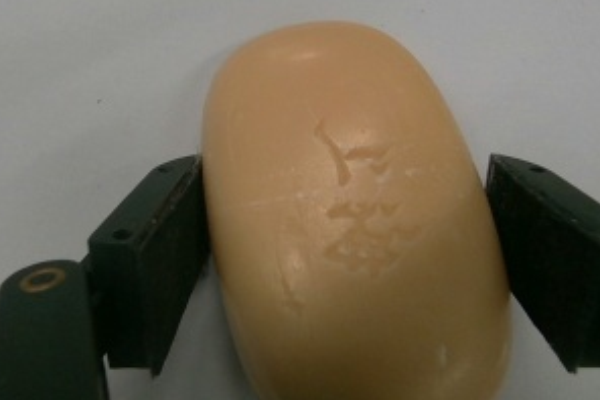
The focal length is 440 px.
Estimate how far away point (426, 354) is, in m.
0.07
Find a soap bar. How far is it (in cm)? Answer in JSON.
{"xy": [361, 269], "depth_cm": 7.1}
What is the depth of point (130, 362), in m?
0.07
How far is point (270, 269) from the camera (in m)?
0.07
